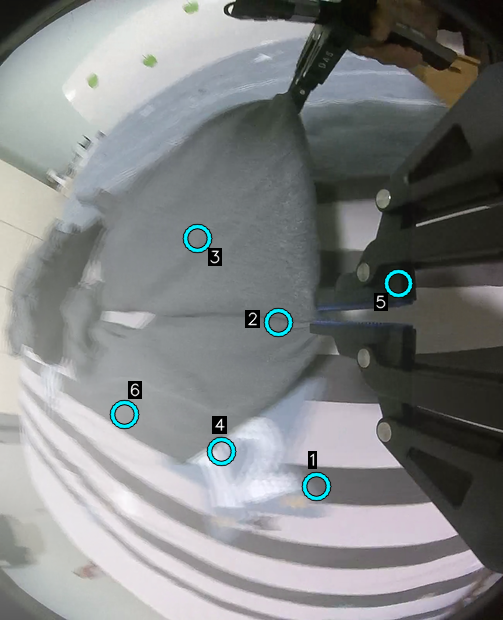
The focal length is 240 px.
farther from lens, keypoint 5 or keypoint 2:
keypoint 2
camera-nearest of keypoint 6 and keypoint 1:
keypoint 1
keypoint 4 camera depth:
0.193 meters
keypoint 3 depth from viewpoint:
0.217 meters
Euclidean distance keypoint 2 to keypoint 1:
0.141 meters
